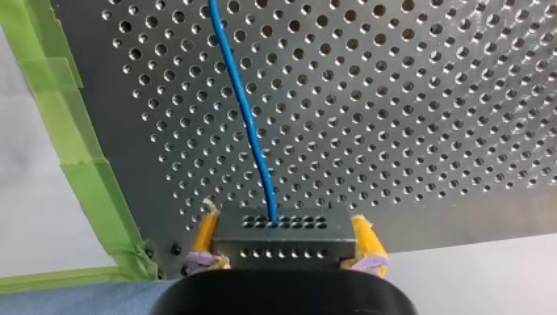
proximity winner the connector at (289, 248) vs the point at (65, 211): the connector at (289, 248)
the connector at (289, 248) / the point at (447, 239) distance: 329 millimeters
the point at (524, 101) / the point at (311, 213) distance: 279 millimeters
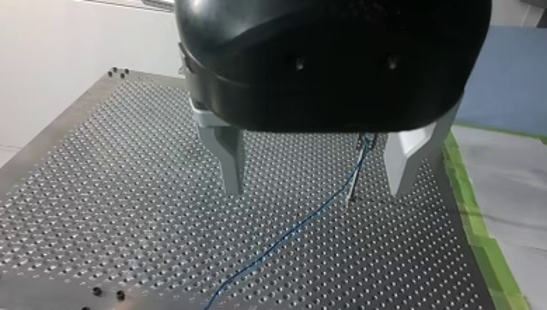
proximity winner the point at (96, 199) vs the point at (167, 152): the point at (96, 199)
the point at (96, 199) / the point at (164, 246) distance: 153 millimeters
the point at (55, 21) / the point at (76, 9) distance: 100 millimeters
